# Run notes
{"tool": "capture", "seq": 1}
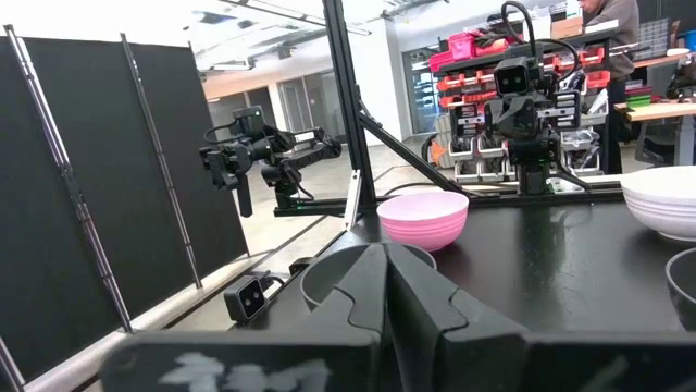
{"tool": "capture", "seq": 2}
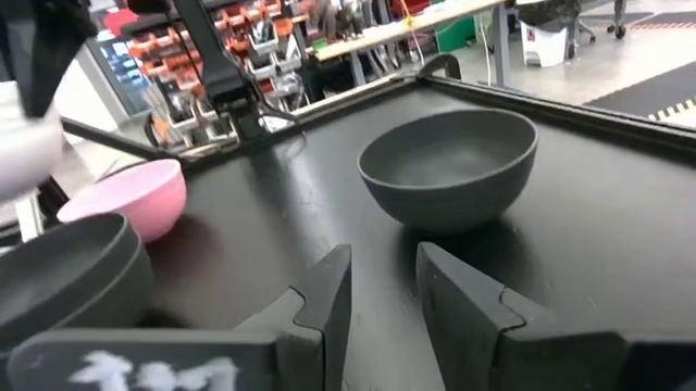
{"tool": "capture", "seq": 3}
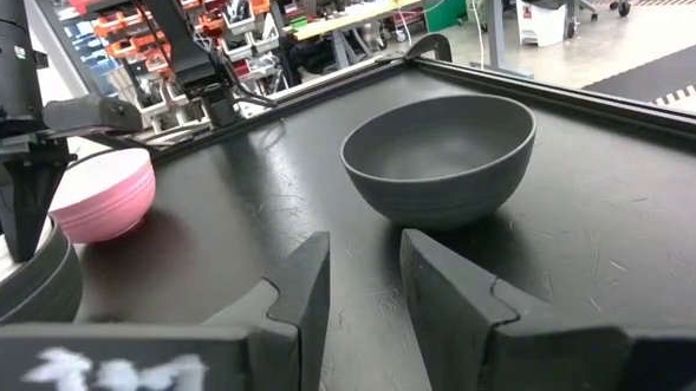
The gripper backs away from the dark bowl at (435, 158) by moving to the left.
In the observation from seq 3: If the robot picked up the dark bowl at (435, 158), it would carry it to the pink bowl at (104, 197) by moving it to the left in the frame.
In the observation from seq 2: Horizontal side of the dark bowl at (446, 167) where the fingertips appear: left
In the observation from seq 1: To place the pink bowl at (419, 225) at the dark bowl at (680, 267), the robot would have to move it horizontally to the right in the image.
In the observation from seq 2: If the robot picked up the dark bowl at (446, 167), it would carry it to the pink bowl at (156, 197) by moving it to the left in the frame.
